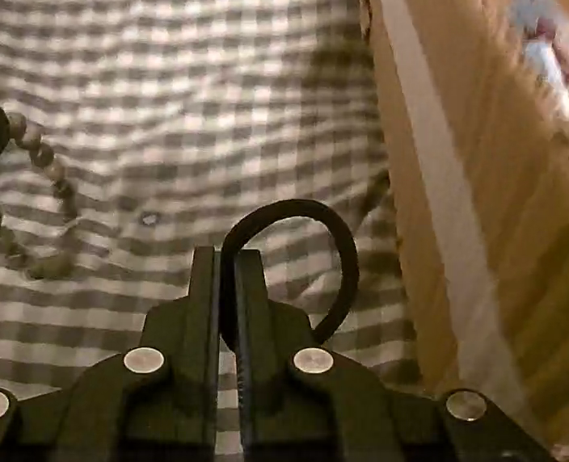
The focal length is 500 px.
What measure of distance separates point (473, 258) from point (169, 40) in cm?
25.5

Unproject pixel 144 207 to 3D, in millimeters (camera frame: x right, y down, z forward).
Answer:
(-74, -11, 258)

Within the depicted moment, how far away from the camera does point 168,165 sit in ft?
0.895

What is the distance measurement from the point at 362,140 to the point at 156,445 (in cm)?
23.0

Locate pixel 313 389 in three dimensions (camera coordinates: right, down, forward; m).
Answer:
(0.005, 0.025, 0.078)

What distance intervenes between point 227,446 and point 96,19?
0.275 m

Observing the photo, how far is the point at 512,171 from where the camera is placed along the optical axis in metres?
0.084

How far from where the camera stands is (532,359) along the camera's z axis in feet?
0.262

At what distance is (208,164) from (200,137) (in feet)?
0.061

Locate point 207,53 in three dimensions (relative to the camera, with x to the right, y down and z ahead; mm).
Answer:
(-47, -109, 294)

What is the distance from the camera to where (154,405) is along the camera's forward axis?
0.075m

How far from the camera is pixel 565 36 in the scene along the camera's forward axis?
16.9cm

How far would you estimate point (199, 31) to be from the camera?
297 mm

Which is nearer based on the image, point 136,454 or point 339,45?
point 136,454

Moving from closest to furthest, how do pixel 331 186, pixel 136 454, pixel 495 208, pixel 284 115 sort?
1. pixel 136 454
2. pixel 495 208
3. pixel 331 186
4. pixel 284 115

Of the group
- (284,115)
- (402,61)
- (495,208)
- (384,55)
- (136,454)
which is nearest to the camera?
(136,454)

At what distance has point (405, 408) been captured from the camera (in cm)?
7.7

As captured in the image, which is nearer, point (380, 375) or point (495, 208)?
point (495, 208)

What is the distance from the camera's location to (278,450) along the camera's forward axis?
7.2 cm

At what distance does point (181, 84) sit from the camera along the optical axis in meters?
0.292

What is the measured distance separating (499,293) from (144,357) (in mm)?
67

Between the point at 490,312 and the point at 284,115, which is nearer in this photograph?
the point at 490,312

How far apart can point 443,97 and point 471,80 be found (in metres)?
0.024
